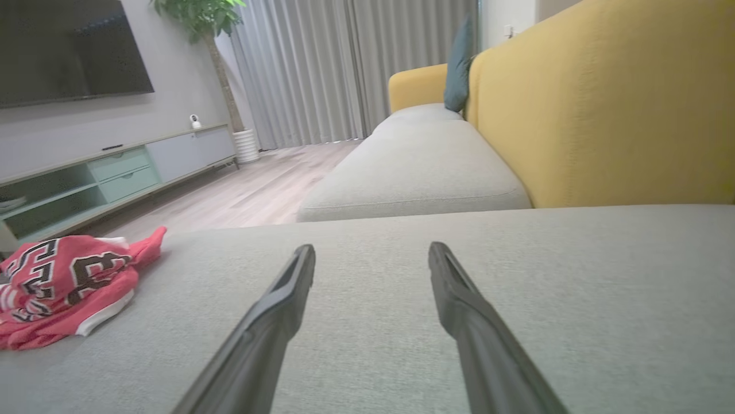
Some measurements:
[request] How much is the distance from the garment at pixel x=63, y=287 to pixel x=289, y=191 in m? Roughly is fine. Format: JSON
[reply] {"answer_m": 1.8}
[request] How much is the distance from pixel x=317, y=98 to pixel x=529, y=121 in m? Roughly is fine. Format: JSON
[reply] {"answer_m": 3.5}
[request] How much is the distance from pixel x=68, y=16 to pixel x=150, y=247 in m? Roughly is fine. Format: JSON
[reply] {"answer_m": 2.7}
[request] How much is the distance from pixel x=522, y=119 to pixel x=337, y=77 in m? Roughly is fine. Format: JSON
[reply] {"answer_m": 3.3}
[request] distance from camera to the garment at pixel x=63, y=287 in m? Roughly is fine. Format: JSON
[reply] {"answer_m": 0.3}
